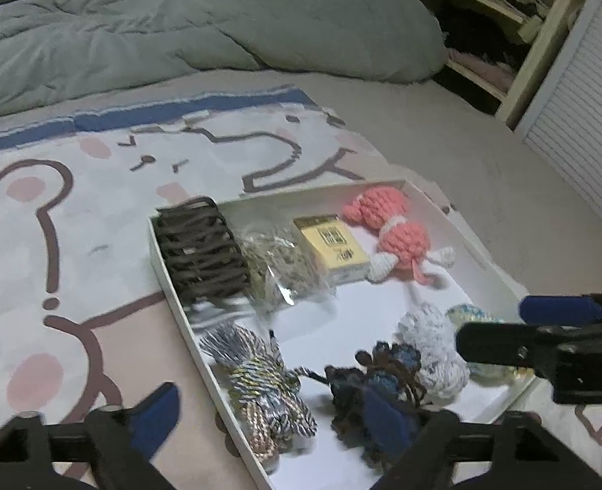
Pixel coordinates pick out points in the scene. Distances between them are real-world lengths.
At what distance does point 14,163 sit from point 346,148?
1.472 ft

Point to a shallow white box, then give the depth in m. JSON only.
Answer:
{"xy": [172, 281], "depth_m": 0.266}

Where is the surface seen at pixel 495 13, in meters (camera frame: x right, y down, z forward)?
(0.658, -0.804, 0.987)

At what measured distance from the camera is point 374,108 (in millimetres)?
784

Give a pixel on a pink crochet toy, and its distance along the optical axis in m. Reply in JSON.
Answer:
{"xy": [396, 230], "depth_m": 0.378}

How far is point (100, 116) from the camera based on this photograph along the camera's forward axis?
0.479 meters

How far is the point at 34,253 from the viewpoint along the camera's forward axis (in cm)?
28.4

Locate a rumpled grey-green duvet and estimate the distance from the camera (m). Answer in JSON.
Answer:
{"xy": [95, 31], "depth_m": 0.529}

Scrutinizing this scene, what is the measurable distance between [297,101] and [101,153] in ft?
1.231

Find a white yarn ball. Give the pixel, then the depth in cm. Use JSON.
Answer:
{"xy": [432, 347], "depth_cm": 28.9}

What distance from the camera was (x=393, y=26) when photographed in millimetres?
954

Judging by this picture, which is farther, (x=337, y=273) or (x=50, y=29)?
(x=50, y=29)

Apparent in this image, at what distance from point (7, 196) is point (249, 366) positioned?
31.7cm

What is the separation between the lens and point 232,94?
63.0cm

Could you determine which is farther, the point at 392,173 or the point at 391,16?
the point at 391,16

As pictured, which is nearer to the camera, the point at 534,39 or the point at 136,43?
the point at 136,43

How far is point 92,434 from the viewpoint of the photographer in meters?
0.074

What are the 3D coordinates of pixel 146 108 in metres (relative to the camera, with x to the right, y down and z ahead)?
(-0.231, -0.218, 0.527)

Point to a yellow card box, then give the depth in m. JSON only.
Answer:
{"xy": [332, 248], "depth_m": 0.359}

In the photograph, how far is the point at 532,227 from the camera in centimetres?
64.4

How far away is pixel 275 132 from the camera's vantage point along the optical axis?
538mm

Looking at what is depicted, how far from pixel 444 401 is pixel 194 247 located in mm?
248
